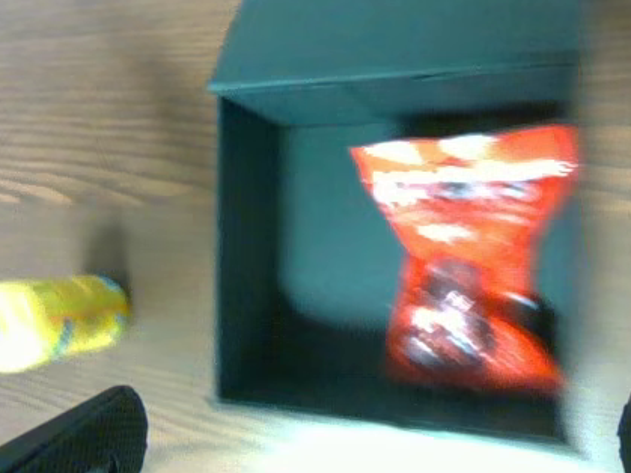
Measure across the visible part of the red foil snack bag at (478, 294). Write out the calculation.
Real span ~ 14.0 cm
Opposite edges: (463, 135), (487, 389)
Span in the image = sqrt((487 - 463)**2 + (389 - 135)**2) = 255 px
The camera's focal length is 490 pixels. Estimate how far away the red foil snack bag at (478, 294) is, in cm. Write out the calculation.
Depth = focal length * real span / span in the image = 490 * 14.0 / 255 = 26.9 cm
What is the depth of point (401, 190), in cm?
27.8
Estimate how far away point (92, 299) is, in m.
0.361
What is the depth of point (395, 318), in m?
0.326
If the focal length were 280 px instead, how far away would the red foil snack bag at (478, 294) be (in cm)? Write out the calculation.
Depth = focal length * real span / span in the image = 280 * 14.0 / 255 = 15.4 cm
